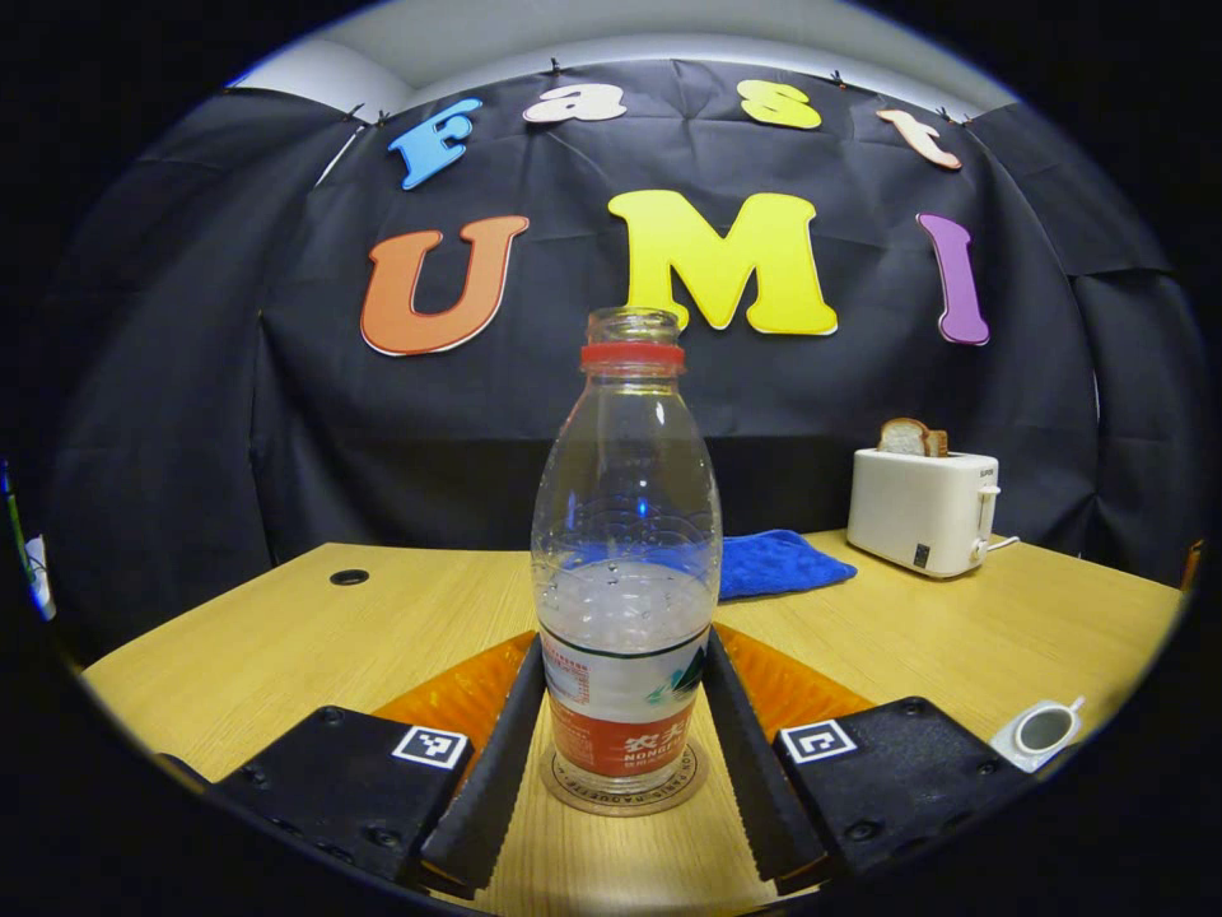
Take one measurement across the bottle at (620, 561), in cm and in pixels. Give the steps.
True size ≈ 5.3 cm
Edge pixels: (532, 561), (721, 561)
Apparent size = 721 − 532 = 189 px
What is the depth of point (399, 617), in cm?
33.0
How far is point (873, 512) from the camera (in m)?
0.464
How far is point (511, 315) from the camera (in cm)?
53.0
